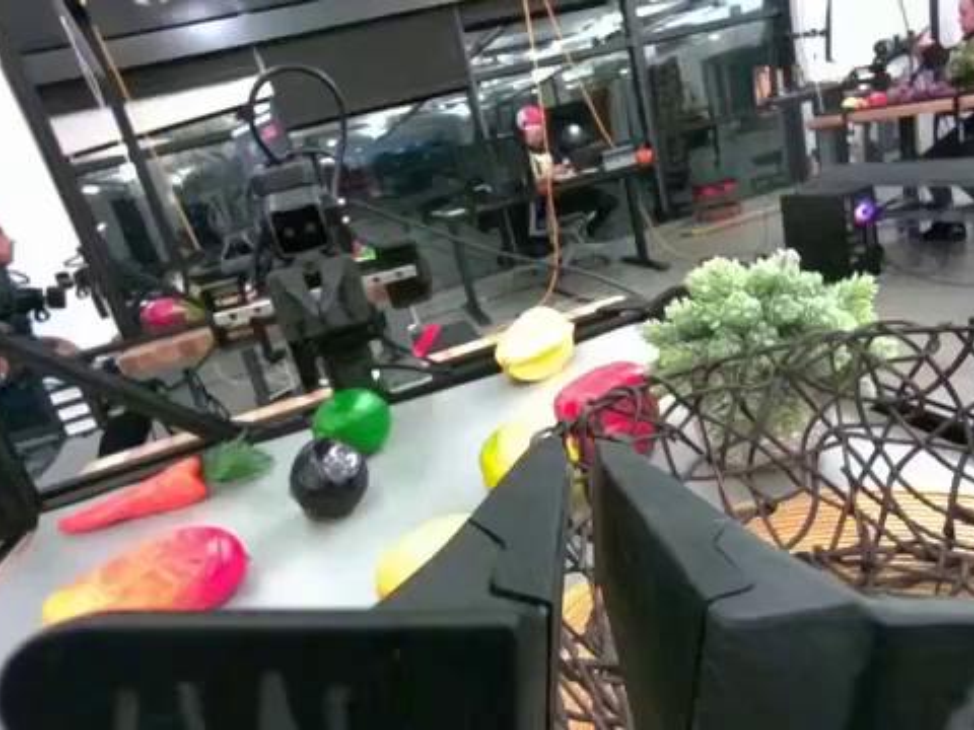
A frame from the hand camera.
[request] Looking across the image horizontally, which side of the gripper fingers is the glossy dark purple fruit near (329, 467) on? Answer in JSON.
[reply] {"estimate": "left"}
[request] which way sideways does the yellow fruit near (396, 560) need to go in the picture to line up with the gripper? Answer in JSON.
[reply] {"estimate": "right"}
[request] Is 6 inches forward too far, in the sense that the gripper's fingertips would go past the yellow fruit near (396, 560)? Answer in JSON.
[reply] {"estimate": false}
